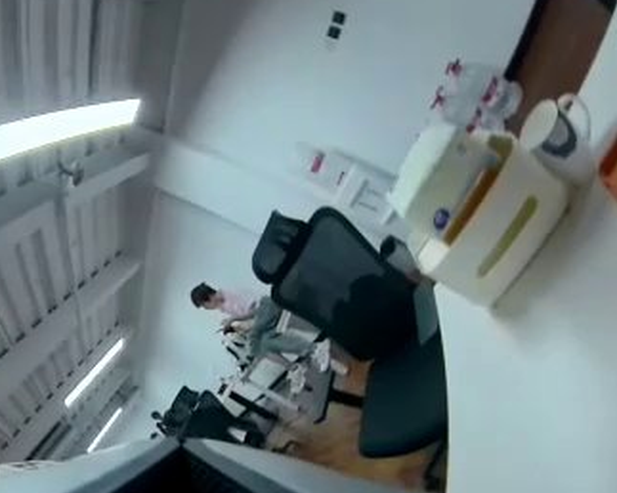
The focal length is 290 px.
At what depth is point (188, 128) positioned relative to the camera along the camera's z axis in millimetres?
2849

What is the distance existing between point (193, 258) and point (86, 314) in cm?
158.8

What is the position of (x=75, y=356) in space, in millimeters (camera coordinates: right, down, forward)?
(-3228, 1530, 2977)

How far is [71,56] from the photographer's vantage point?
1.630m

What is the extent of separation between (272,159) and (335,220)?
1924mm

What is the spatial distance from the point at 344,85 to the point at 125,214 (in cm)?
296.9

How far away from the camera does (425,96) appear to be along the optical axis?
8.369 feet

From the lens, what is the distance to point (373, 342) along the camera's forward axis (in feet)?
4.293

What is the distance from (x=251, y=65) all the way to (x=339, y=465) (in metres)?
3.376

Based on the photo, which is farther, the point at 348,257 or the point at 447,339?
the point at 348,257

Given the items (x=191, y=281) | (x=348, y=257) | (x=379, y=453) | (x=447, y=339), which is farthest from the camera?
(x=191, y=281)

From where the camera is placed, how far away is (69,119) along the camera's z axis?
131.3 centimetres

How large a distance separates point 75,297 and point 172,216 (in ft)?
5.274

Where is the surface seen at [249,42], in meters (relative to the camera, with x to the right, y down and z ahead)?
(-0.396, -1.903, 2.503)

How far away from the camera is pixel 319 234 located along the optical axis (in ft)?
4.058

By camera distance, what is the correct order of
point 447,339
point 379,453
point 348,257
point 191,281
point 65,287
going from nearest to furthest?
1. point 447,339
2. point 379,453
3. point 348,257
4. point 65,287
5. point 191,281

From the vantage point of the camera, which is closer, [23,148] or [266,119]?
[23,148]

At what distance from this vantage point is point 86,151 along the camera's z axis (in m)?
2.252

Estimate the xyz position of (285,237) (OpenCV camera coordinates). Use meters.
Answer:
(-0.096, -0.038, 1.277)

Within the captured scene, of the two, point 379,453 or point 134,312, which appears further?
point 134,312

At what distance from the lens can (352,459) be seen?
1.718m

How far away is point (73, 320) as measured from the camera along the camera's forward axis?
254.3 cm

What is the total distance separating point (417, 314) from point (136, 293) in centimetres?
415.1
